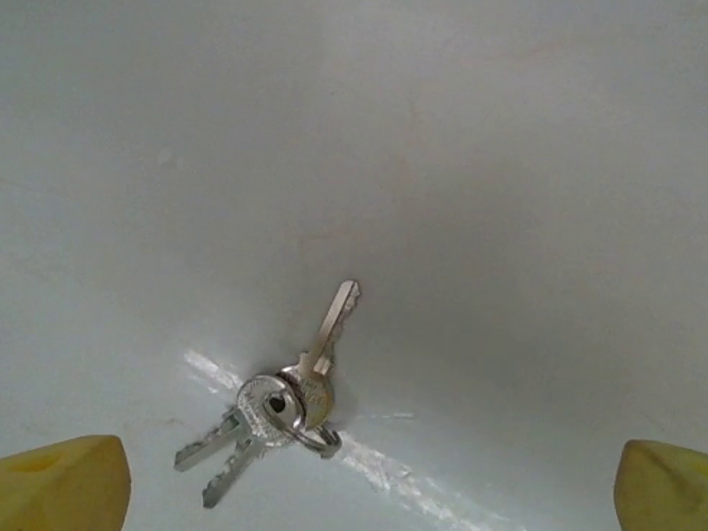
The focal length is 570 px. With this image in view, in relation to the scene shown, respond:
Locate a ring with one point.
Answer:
(285,407)

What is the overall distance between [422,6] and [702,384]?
0.105m

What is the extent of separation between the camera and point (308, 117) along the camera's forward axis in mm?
134

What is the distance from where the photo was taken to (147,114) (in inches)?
5.57

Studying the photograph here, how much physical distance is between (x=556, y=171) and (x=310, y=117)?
0.190 ft

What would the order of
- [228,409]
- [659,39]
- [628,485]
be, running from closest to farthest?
[628,485] < [659,39] < [228,409]

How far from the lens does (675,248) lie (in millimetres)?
122

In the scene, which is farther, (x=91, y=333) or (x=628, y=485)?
(x=91, y=333)

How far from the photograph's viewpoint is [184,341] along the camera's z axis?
0.144m

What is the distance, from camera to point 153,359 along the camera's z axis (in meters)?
0.146

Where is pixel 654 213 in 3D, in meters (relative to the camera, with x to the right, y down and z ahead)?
(0.066, -0.011, 0.122)

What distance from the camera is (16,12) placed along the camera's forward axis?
5.75 inches

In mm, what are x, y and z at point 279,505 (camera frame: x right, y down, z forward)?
(-19, 61, 143)

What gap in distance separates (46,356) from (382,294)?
0.092 meters

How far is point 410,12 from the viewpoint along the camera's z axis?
12.8cm

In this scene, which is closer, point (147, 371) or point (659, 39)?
point (659, 39)

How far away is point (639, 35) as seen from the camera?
0.119 metres
